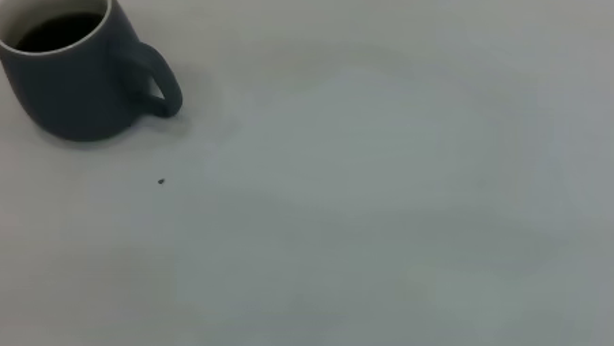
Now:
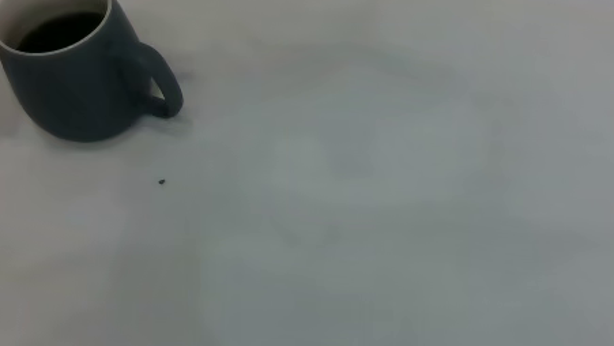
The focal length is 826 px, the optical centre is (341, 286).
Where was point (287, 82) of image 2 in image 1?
[287, 82]
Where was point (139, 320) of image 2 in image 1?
[138, 320]
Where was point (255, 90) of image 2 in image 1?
[254, 90]
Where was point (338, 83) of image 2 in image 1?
[337, 83]
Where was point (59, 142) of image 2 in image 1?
[58, 141]
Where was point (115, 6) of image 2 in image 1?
[115, 6]
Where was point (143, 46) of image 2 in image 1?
[143, 46]
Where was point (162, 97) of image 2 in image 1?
[162, 96]
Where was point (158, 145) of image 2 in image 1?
[158, 144]
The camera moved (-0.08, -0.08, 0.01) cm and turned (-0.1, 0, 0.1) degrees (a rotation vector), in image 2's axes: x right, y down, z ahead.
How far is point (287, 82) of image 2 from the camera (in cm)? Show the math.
Same point in image 1: (287, 82)
Lens distortion: small
Without the rotation = (287, 82) rotated by (0.1, 0, -0.1) degrees = (287, 81)
Disparity in y = 81 − 82 = -1 px, too small to triangulate
Estimated depth ≈ 64.2 cm
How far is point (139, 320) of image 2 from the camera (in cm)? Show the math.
Same point in image 1: (138, 320)
Lens distortion: small
Without the rotation = (138, 320) rotated by (0.1, 0, -0.1) degrees = (138, 319)
Disparity in x = 138 − 139 = -1 px, too small to triangulate
Estimated depth ≈ 54.0 cm
